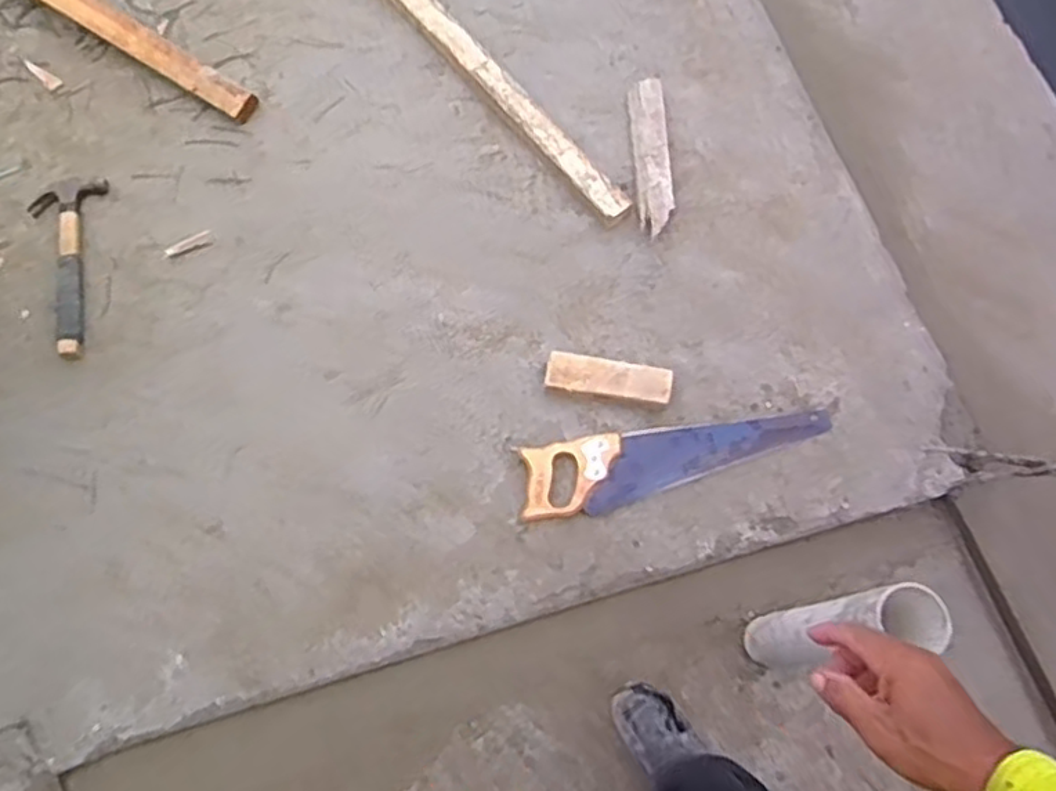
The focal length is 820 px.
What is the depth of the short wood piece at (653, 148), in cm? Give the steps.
Edge pixels: (642, 80), (659, 234)
True size ≈ 28.3 cm
Apparent size = √((659 - 642)² + (234 - 80)²) = 155 px
Depth = focal length · true size / apparent size = 820 · 28.3 / 155 = 149.7 cm
